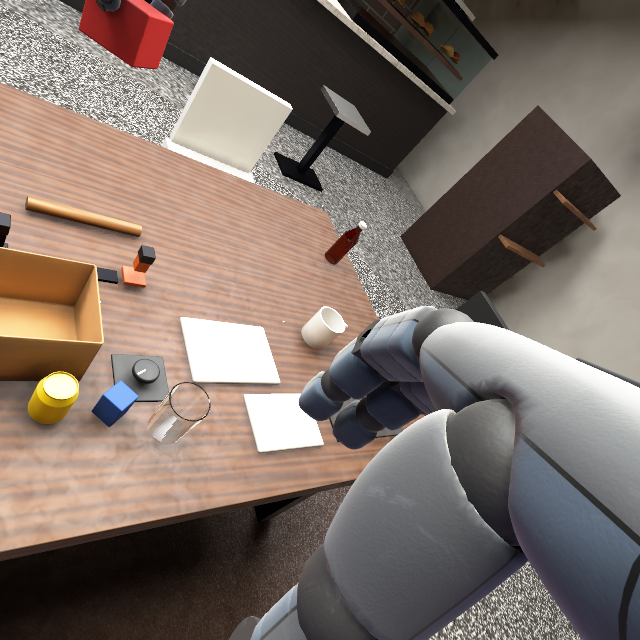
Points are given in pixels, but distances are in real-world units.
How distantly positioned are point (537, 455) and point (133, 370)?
0.790 meters

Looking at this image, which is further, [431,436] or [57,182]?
[57,182]

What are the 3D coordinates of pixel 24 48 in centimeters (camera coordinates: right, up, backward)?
(-163.9, 150.6, -239.3)

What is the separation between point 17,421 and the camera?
62.9 centimetres

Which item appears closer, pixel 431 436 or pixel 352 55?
pixel 431 436

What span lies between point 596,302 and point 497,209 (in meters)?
1.404

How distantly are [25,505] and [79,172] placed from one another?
2.458 feet

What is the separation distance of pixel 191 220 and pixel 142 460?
677 millimetres

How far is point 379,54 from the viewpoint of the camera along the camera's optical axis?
4.020m

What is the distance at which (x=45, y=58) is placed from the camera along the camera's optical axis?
245.9cm

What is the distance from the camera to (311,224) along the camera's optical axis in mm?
1598

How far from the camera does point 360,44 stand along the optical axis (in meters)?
3.883

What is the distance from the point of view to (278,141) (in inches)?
153.30

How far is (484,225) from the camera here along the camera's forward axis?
3.772m

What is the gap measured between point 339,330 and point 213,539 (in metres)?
0.878

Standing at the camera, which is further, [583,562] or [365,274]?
[365,274]

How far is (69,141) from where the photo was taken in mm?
1046

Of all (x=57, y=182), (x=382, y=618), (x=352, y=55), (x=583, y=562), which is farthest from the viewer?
(x=352, y=55)

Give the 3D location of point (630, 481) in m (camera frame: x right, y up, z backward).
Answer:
(0.034, -0.018, -0.047)

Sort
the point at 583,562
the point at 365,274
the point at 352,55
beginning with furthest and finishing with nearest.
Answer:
the point at 352,55, the point at 365,274, the point at 583,562

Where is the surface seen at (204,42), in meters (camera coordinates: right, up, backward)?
(-0.924, 2.220, -3.452)

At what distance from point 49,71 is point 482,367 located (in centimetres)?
312.6

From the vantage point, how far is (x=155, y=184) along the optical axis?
1.157m
